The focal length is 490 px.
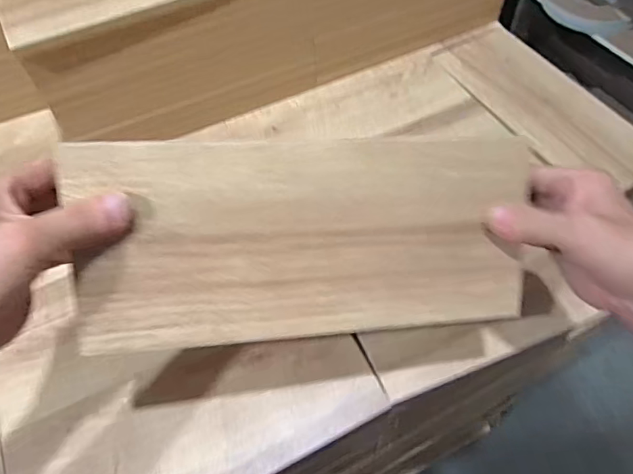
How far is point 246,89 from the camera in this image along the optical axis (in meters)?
0.615

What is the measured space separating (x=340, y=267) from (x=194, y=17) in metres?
0.345

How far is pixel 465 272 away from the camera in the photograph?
34.1 centimetres

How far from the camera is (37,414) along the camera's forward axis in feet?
1.407

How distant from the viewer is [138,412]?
422 millimetres

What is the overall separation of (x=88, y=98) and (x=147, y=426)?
34.2cm

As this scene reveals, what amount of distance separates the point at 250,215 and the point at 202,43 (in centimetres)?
32.5

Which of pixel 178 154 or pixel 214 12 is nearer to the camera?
pixel 178 154

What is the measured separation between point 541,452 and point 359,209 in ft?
5.640

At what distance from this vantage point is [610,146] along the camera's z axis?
1.890 feet

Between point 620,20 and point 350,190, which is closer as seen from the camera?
point 350,190

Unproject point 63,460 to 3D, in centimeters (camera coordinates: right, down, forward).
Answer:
(-20.7, 18.3, 40.4)

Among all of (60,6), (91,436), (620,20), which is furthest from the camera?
(620,20)

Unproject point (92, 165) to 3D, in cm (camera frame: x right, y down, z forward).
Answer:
(-13.0, -4.1, 28.6)

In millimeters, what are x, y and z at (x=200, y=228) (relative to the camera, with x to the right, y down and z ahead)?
(-72, -6, 306)

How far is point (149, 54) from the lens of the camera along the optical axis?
52.9 cm

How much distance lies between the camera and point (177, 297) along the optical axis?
31.4 centimetres

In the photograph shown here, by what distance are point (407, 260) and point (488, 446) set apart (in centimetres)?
164.7

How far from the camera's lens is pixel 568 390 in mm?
1647

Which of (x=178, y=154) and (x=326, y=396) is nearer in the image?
(x=178, y=154)

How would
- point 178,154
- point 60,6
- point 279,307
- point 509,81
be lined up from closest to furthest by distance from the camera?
point 178,154 < point 279,307 < point 60,6 < point 509,81

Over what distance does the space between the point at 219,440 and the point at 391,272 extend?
0.684ft

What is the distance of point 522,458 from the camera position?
1670 mm
